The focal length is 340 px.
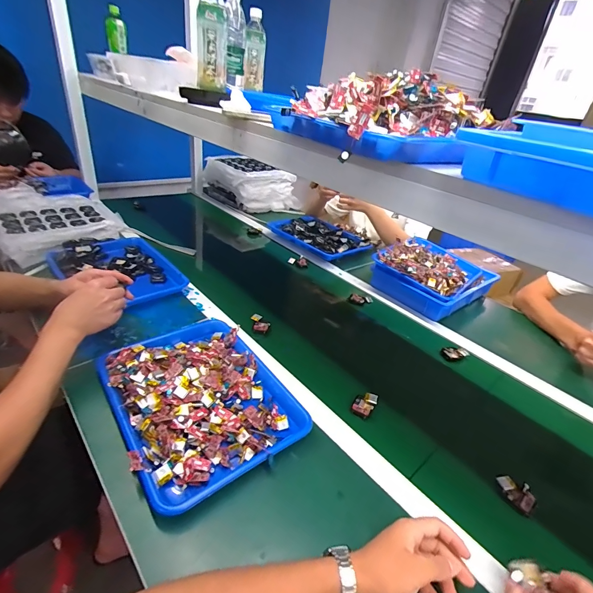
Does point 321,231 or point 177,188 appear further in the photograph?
point 177,188

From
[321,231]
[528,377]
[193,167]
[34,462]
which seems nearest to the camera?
[34,462]

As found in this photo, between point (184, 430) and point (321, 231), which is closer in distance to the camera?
point (184, 430)

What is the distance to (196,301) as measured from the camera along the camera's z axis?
2.690 ft

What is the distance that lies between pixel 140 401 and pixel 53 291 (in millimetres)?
355

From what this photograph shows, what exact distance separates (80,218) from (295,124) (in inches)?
31.67

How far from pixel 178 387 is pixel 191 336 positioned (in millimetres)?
168

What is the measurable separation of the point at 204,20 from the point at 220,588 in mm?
870

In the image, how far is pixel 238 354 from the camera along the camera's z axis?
2.125 feet

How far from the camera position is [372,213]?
1107 millimetres

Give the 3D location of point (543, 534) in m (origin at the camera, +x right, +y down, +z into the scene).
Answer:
(0.316, 0.306, 0.440)

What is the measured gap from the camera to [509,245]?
1.153 ft

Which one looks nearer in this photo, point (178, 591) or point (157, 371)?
point (178, 591)

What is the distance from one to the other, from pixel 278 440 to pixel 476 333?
666 millimetres

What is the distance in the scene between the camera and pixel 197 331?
2.324 feet

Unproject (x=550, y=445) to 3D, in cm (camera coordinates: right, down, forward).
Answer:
(73.1, 43.1, 98.9)

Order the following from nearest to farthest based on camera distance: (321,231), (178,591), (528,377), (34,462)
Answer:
(178,591) → (34,462) → (528,377) → (321,231)

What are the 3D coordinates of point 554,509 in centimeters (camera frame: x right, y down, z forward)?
(73.4, 60.8, 97.8)

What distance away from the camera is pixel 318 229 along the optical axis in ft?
4.001

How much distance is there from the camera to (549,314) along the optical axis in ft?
2.848

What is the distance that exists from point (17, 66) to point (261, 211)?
83.8cm

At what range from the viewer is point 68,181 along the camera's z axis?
1242 mm

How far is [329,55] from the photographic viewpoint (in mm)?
2255
